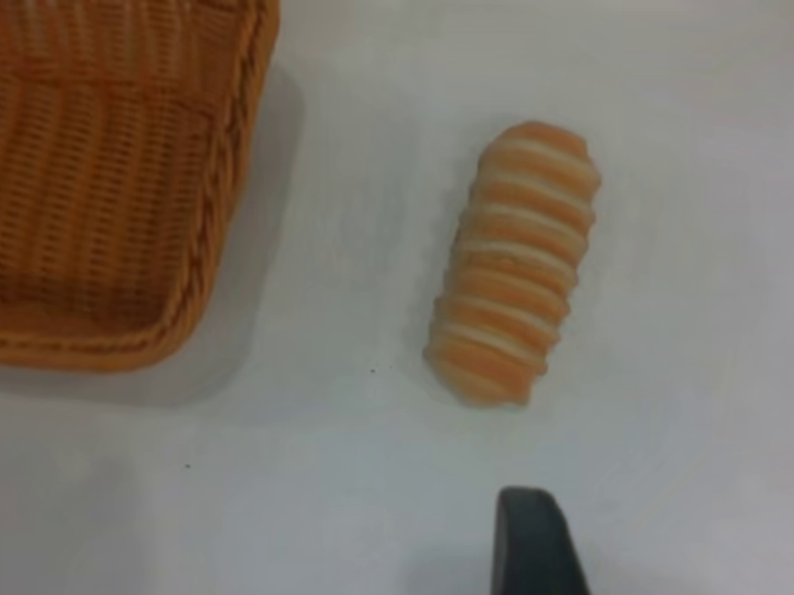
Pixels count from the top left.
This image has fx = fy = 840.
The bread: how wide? My estimate is 0.061 meters.
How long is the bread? About 0.143 meters, I think.
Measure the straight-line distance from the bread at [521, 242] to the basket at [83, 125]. It comes to 0.240 meters.
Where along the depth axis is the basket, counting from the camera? I'd estimate 0.455 meters.
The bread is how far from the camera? The depth is 0.399 meters.
